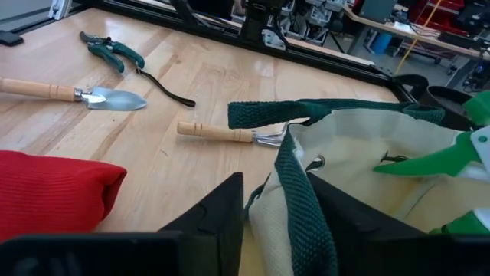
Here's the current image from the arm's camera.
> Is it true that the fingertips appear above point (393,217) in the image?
Yes.
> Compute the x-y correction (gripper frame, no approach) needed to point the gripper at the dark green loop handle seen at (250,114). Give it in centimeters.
The gripper should go 0.9 cm to the left and 2.6 cm up.
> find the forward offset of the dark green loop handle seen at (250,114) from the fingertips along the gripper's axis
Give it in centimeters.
1.7 cm from the fingertips.
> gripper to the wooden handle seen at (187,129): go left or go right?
I'm going with left.
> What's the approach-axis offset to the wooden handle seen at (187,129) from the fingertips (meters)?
About 0.184 m.
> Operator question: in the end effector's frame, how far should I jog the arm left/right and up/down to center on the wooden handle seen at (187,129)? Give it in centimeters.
To center the wooden handle seen at (187,129) on the tool axis, the gripper moves 8.1 cm to the left and 3.6 cm down.
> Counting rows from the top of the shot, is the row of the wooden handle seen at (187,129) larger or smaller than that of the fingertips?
The row number is smaller for the wooden handle seen at (187,129).
